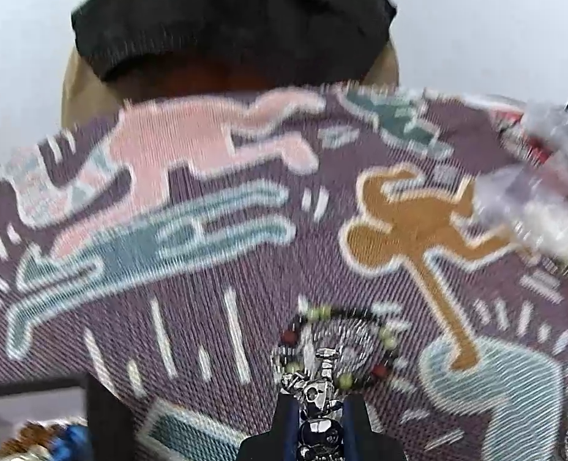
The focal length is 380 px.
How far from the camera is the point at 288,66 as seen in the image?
49.4cm

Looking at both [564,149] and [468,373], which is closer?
[468,373]

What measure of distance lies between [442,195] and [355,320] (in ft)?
0.506

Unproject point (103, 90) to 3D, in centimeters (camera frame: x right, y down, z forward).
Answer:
(-24.5, -20.2, 45.1)

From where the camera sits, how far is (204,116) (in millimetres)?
343

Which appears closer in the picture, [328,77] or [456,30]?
[328,77]

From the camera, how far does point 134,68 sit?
458 mm

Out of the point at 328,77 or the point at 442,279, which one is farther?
the point at 328,77

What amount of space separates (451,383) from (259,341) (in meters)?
0.118

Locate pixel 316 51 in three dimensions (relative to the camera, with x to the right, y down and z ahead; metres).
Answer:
(0.039, -0.255, 0.486)

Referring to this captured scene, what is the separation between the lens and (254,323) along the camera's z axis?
219 mm

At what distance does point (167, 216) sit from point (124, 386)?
133mm

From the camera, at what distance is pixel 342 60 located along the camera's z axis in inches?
19.38

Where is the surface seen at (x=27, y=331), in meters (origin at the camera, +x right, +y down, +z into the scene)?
(-0.177, 0.058, 0.207)

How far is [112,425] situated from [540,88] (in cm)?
97.7

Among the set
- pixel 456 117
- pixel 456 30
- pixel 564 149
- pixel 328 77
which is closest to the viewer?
pixel 564 149

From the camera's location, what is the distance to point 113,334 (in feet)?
0.690

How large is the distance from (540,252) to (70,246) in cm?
38.7

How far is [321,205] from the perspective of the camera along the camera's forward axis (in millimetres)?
290

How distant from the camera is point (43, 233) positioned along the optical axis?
10.49 inches

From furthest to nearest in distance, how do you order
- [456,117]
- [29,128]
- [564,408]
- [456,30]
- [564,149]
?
[29,128]
[456,30]
[456,117]
[564,149]
[564,408]

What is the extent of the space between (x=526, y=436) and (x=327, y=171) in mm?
254

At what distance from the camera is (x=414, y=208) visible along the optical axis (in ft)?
0.970
